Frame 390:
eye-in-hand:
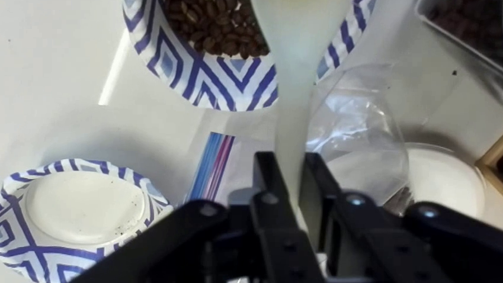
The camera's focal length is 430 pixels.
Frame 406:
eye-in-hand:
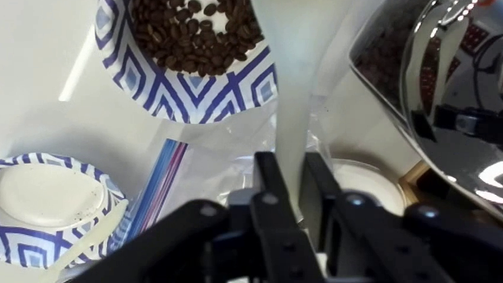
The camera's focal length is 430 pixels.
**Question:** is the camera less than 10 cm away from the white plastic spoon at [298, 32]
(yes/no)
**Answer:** No

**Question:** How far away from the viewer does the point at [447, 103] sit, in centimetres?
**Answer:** 23.0 cm

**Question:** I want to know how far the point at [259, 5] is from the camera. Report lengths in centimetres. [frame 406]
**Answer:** 15.9 cm

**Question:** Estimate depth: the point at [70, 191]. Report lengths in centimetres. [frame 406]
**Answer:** 39.7 cm

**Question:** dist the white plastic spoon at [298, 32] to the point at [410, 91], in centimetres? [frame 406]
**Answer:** 10.6 cm

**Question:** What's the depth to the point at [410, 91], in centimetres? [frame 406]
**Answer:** 23.8 cm

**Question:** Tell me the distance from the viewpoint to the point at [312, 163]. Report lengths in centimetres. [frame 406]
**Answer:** 16.1 cm

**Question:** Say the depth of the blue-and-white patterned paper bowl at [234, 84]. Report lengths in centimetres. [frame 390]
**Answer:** 29.4 cm

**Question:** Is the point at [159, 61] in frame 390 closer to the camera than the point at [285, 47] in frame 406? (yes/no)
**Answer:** No

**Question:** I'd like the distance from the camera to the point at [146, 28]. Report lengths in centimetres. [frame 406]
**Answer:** 29.9 cm

